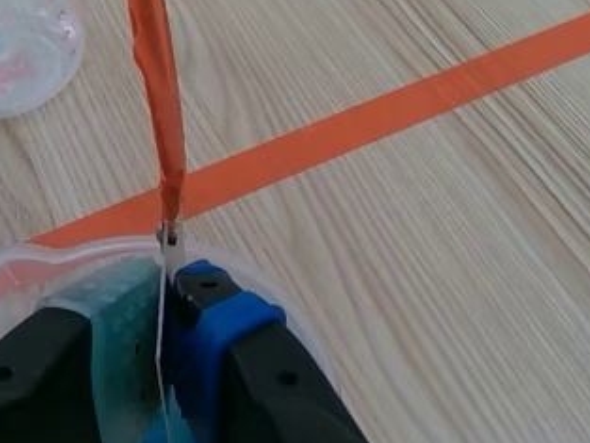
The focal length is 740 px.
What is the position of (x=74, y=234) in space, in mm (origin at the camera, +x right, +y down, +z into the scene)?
(-86, 5, 283)

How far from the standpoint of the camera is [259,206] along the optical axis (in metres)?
0.288

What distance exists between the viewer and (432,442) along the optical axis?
23.8 cm

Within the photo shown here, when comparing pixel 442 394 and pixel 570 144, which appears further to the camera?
pixel 570 144

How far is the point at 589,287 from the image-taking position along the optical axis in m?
0.266

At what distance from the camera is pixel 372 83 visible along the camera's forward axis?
0.320 m

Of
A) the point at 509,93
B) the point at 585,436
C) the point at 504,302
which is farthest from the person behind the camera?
the point at 509,93

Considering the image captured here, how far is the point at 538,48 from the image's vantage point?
1.076 feet

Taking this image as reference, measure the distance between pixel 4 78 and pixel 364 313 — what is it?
0.564 feet

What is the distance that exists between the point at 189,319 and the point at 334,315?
15.6cm

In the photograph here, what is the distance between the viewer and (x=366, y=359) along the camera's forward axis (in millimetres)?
254

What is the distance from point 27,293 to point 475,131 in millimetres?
187

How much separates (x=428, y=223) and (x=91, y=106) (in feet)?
0.496

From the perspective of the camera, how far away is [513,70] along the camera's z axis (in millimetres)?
322

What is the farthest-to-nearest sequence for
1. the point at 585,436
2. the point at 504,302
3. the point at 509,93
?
the point at 509,93 > the point at 504,302 > the point at 585,436

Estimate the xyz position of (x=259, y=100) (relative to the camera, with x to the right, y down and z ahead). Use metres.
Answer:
(-0.016, -0.051, 0.317)

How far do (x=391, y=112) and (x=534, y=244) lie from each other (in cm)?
8.0

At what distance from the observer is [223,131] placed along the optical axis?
12.15 inches

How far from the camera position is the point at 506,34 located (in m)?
0.333

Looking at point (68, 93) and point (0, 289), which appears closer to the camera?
point (0, 289)

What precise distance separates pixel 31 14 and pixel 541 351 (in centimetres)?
22.2

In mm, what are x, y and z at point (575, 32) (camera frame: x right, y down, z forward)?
(120, -81, 332)

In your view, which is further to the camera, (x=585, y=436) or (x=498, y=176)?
(x=498, y=176)
